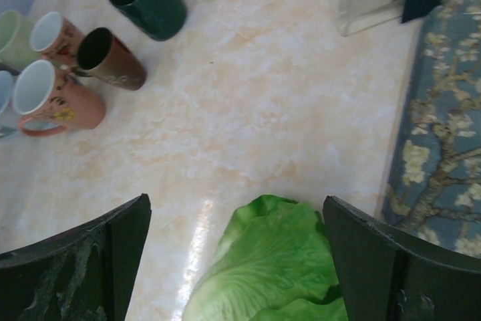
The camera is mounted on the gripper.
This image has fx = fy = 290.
From the hand's current position, the lettuce at (270,271) is to the right.
The sideways correction needed to align the end effector with the dark green mug at (158,16) is 122 mm to the left.
Measured along the approach axis, the fingertips are short of the dark green mug at (158,16) by 358 mm.
